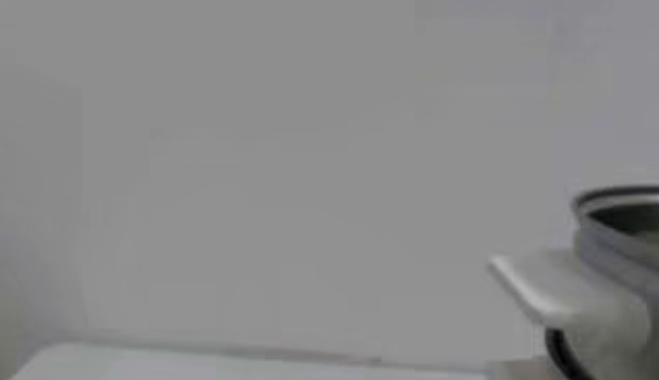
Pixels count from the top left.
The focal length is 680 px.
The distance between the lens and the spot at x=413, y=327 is 25.9 in.
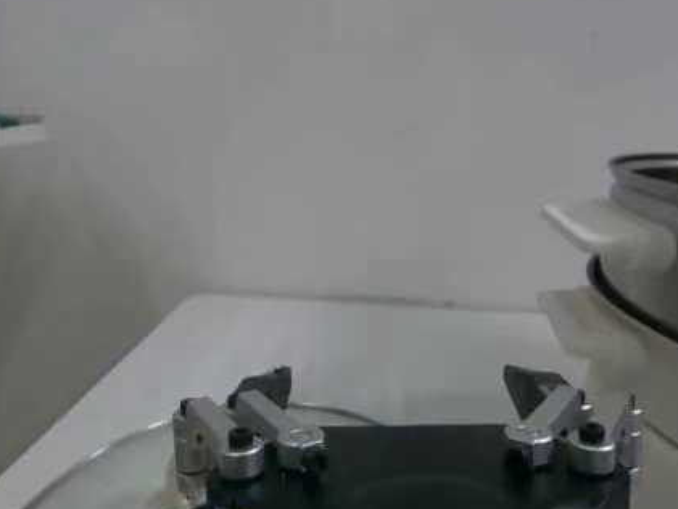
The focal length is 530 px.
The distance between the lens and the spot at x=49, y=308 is 28.8 in.
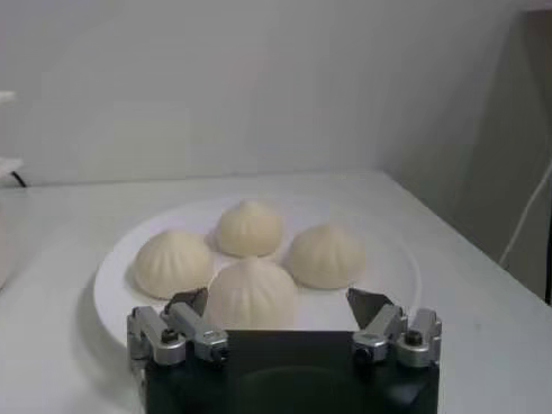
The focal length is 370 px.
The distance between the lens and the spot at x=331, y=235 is 14.6 in.
